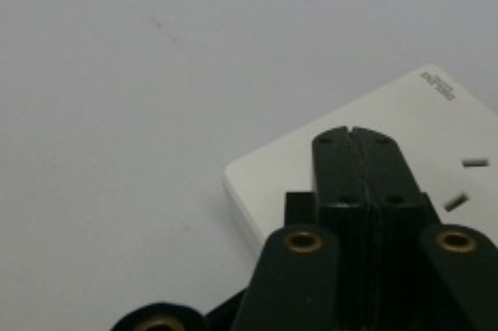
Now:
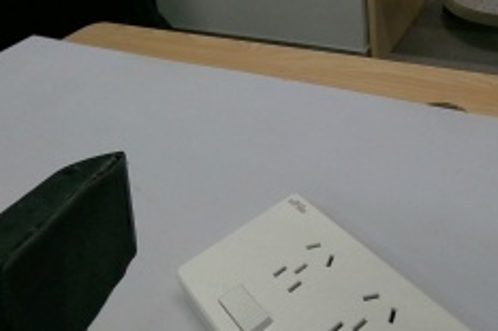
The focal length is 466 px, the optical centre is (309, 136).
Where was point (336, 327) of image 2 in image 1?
out of view
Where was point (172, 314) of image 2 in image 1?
[208, 235]
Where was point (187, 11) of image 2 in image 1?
out of view
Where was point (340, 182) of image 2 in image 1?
[486, 57]
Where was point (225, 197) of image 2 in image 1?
[297, 53]
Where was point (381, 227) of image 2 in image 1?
out of view
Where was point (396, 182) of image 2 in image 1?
out of view
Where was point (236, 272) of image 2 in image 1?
hidden
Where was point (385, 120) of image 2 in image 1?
out of view
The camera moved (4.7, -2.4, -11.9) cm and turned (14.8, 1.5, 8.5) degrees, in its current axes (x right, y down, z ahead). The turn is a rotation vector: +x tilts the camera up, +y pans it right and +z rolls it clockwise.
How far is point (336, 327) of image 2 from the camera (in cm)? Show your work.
In image 1: out of view, so can't triangulate
Depth by eye ~ 21.3 cm
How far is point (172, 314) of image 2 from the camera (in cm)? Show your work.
In image 1: (208, 235)
Lens distortion: small
Without the rotation = (208, 235) rotated by (-14.8, -1.5, -8.5) degrees = (211, 389)
Disparity in y = 389 - 314 = 75 px
Pixels from centre = 389 - 136 = 253 px
Depth = (focal length * move down - pixels from centre * move ahead) / disparity = (466 * (-2.4) - 253 * (-11.9)) / 75 = (-1118.4 - (-3010.7)) / 75 = 1892.3 / 75 = 25.2 cm
